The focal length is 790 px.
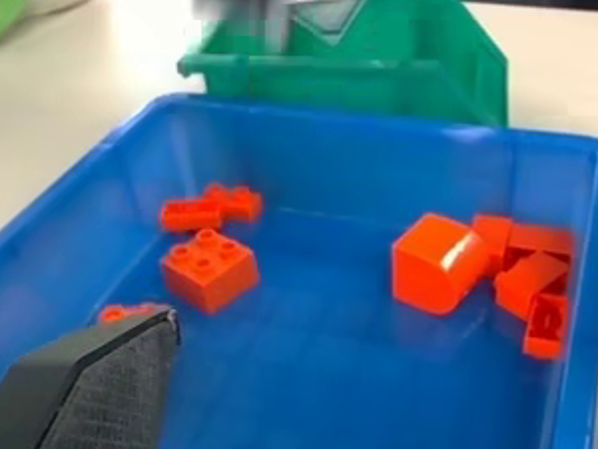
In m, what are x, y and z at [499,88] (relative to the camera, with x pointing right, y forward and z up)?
(0.116, 0.451, 0.078)

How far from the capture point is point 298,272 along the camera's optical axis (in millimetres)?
361

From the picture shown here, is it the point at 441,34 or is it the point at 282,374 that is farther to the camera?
the point at 441,34

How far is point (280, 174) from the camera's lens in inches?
15.55

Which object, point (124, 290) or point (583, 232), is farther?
point (124, 290)

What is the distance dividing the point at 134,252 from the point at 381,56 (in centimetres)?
20.1

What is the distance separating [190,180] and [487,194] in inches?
5.94

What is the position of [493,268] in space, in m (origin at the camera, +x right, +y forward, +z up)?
(0.086, 0.342, -0.020)

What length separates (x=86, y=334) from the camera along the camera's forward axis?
89 millimetres

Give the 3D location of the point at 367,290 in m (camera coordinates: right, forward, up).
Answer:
(0.031, 0.346, -0.030)

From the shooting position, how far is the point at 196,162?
407mm

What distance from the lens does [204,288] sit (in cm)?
33.5

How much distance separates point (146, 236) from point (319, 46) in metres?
0.174

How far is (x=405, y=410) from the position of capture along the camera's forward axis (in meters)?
0.288

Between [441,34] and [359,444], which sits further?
[441,34]

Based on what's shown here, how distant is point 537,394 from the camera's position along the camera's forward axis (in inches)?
11.24

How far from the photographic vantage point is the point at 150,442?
0.300 ft

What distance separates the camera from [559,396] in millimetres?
219

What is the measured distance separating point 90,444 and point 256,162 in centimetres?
32.6

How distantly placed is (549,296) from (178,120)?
0.201 meters

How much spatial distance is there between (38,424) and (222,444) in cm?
22.3

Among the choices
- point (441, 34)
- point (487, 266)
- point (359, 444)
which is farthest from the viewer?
point (441, 34)

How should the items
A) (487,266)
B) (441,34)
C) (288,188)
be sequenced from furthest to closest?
(441,34) → (288,188) → (487,266)
